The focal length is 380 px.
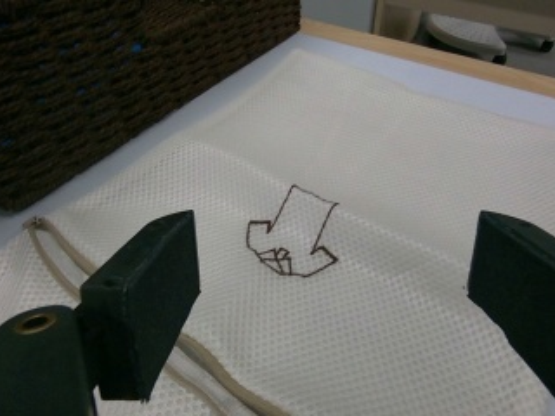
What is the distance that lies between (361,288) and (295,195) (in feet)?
0.26

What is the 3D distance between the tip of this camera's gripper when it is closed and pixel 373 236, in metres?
0.12

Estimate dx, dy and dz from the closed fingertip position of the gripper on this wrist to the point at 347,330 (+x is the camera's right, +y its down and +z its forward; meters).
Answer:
(0.020, 0.056, 0.080)

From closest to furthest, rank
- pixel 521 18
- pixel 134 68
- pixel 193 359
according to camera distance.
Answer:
pixel 193 359 → pixel 134 68 → pixel 521 18

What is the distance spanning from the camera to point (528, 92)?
13.81 inches

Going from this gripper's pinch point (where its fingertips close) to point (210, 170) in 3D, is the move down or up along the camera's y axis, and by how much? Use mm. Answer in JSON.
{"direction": "up", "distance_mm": 33}

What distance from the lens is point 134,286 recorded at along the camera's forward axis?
0.07 metres

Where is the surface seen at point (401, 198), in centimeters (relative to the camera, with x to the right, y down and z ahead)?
(8.5, -0.7, 25.4)

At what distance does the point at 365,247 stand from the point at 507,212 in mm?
105

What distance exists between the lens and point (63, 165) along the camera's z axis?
27.7 centimetres

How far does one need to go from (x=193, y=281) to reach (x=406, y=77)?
352 millimetres

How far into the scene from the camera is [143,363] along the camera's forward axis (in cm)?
7.1

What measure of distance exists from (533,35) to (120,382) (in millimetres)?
2222

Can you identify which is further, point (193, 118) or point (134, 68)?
point (193, 118)

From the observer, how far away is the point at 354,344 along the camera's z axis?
7.34 inches

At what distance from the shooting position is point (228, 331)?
0.19 metres

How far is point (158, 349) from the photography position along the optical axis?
7.8 cm

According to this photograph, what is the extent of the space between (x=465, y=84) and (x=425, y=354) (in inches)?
11.58

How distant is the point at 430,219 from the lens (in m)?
0.24

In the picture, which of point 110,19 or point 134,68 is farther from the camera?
point 134,68

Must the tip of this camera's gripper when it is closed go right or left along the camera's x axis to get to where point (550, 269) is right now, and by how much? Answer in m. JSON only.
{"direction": "right", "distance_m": 0.037}

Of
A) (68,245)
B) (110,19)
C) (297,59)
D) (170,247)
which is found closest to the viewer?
(170,247)

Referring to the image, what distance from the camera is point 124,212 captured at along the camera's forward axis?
0.26 meters

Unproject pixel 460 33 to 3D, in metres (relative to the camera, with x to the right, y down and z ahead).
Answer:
(0.814, -0.776, 1.618)

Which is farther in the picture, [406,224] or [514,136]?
[514,136]

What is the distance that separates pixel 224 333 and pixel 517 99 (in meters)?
0.34

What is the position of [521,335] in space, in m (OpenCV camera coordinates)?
(0.052, 0.027, 0.077)
